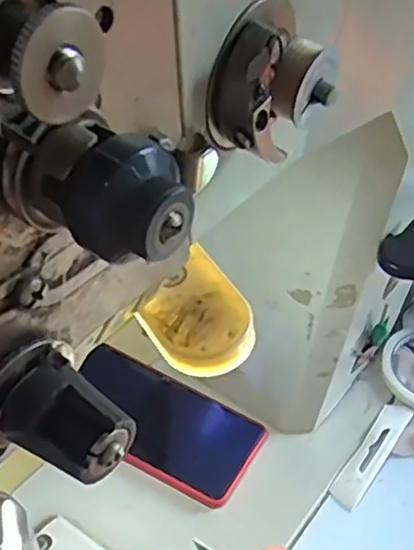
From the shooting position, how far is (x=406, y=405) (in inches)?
20.88

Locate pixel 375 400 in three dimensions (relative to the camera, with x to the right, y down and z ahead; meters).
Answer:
(0.142, 0.106, 0.535)

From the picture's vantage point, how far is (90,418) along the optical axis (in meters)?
0.149

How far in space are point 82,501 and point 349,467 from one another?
199 mm

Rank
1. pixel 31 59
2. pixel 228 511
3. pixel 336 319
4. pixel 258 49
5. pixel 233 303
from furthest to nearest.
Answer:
pixel 228 511, pixel 336 319, pixel 233 303, pixel 258 49, pixel 31 59

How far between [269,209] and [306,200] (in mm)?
28

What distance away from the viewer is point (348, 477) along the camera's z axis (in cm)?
47.6

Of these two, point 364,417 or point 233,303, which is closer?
point 233,303

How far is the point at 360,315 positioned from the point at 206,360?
27.7 cm

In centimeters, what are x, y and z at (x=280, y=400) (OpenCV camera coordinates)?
(5.5, 9.6, 49.1)

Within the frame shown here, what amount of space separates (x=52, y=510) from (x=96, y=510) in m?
0.030

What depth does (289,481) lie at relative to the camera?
0.473 m

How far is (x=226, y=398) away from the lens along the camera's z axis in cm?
52.4

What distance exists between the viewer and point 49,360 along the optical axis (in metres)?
0.155

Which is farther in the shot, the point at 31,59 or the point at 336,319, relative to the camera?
the point at 336,319

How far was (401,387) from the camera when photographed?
53.2cm

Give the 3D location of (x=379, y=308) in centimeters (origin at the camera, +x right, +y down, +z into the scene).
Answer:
(12.3, 2.3, 46.2)

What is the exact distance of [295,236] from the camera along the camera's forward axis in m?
0.385

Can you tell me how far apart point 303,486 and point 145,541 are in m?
0.122

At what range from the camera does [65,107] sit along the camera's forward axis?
0.351ft

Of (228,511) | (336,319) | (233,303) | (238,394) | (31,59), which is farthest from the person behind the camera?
(238,394)

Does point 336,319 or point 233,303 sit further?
point 336,319

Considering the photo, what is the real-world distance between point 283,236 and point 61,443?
0.261m
